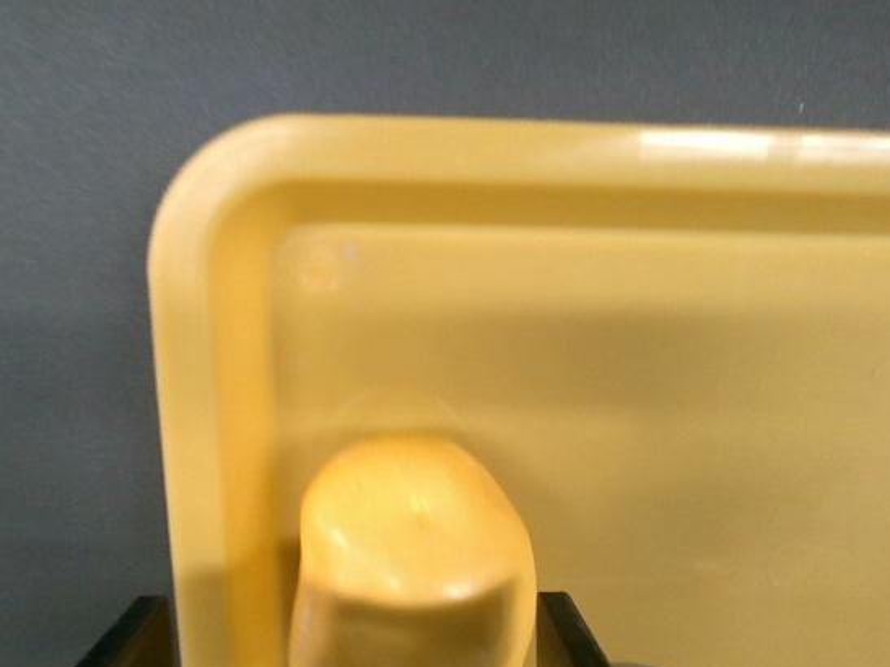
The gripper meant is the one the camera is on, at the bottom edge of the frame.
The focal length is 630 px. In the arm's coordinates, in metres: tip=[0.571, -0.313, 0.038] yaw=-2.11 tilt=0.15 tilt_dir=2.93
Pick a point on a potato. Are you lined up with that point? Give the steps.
Potato: at (412, 619)
Where the gripper would land: (355, 635)
Offset right in the image ≈ 0.015 m
Offset up in the image ≈ 0.004 m
Image right, in the arm's axes = (cos(yaw), sin(yaw)) = (cos(-2.11), sin(-2.11)) = (-0.513, -0.858)
Image up, in the arm's axes = (-sin(yaw), cos(yaw)) = (0.858, -0.513)
Move = offset right · image right + offset up · image up = 0.015 · (-0.513, -0.858) + 0.004 · (0.858, -0.513) = (-0.004, -0.015) m
New position = tip + move = (0.571, -0.313) + (-0.004, -0.015) = (0.567, -0.328) m
Distance to move = √((-0.004)² + (-0.015)²) = 0.016 m
Lined up (within 0.02 m)? 0.016 < 0.02, so yes
